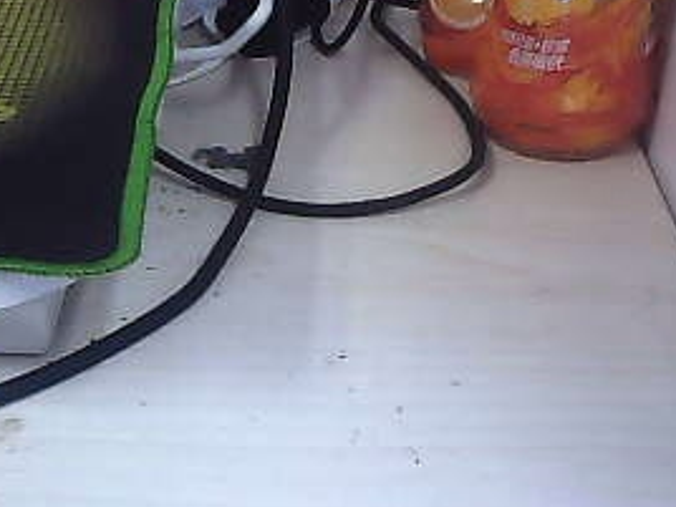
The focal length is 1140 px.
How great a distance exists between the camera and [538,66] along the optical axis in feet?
1.41

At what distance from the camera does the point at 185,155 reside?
1.460 feet

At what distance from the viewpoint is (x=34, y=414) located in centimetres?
31.8

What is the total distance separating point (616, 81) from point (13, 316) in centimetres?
23.6

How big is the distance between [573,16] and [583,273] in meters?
0.09

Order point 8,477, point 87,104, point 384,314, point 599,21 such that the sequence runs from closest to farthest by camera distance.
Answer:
point 8,477, point 87,104, point 384,314, point 599,21

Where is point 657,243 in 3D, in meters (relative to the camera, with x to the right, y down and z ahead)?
(0.107, -0.003, 0.403)

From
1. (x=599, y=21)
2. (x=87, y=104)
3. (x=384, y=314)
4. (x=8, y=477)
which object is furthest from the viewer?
(x=599, y=21)

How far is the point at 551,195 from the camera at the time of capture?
0.43 metres

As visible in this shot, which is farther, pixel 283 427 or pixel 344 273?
pixel 344 273

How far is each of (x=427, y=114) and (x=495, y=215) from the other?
0.08 m

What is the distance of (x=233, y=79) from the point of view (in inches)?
19.65

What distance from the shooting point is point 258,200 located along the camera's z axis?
411mm

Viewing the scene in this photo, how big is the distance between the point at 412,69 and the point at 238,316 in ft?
0.63

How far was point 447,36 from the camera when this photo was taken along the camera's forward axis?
1.611ft

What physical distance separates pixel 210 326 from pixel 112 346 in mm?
32

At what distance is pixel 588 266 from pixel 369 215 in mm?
77

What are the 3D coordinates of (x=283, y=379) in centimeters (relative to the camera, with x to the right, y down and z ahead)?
(-1.6, 3.7, 33.6)

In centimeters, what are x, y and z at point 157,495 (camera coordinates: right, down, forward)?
(-4.7, 6.4, 29.5)

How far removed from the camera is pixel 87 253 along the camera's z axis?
10.71 inches

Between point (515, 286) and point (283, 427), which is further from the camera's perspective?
point (515, 286)

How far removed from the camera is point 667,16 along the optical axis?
0.44 metres

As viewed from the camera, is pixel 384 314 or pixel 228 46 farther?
pixel 228 46
